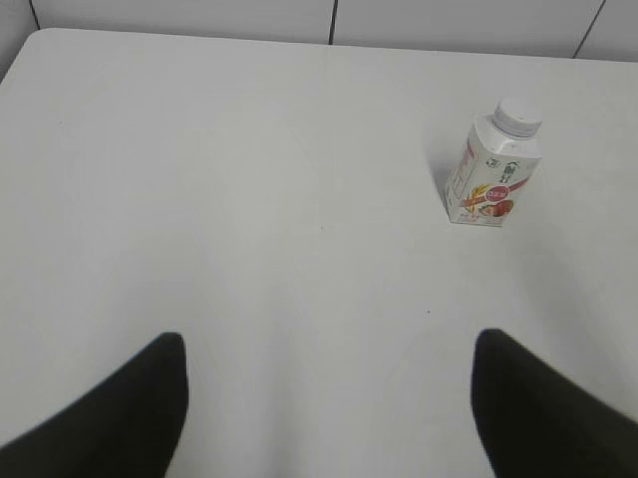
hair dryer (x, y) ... Not in the image
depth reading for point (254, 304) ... 40.0 cm
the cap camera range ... 41.9 cm
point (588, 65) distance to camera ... 73.2 cm
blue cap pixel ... No blue cap in view
